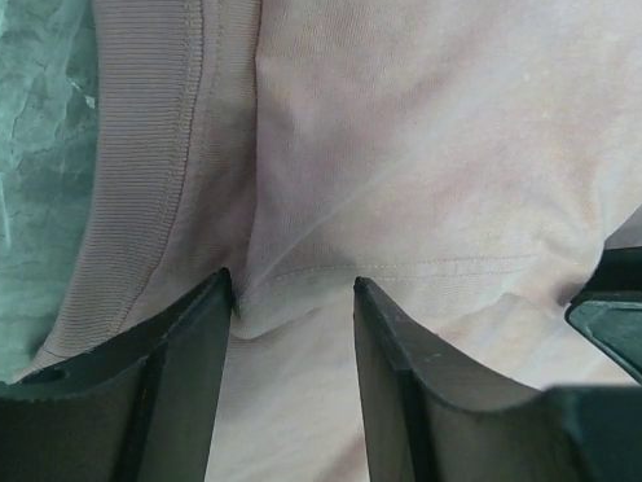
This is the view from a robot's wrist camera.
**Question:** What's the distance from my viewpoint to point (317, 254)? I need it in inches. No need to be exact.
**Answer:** 6 inches

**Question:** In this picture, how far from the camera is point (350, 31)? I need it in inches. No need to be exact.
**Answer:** 5 inches

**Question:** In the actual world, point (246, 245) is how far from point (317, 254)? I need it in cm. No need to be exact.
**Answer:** 2 centimeters

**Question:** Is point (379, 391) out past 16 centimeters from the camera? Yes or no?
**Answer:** No

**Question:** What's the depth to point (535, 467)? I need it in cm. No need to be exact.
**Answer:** 4 centimeters

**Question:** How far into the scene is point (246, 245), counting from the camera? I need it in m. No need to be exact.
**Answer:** 0.15 meters

